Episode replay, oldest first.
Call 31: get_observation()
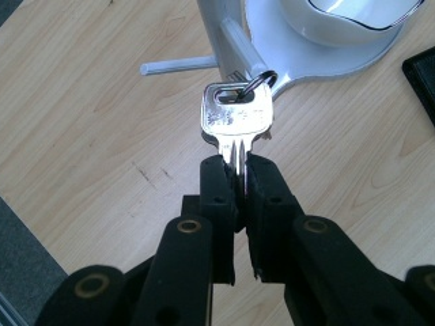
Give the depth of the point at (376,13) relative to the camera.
11.4 inches
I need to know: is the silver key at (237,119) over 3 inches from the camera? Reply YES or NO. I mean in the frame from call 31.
YES
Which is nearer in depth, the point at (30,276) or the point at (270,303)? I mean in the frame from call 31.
The point at (270,303)
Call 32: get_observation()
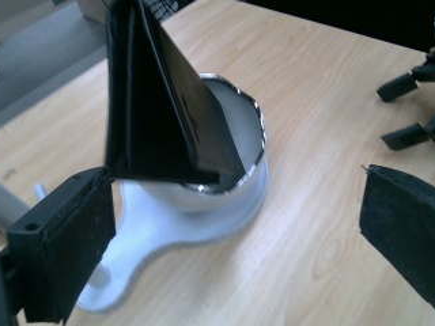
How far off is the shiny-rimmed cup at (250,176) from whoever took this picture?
10.4 inches
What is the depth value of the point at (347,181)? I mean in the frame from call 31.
12.3 inches
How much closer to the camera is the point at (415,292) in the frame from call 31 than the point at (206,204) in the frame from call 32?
8.0 inches
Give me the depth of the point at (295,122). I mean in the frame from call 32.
15.3 inches
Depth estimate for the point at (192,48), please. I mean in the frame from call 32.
20.2 inches
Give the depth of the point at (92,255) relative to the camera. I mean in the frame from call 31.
13.3 inches
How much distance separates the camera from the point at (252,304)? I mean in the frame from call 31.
12.3 inches
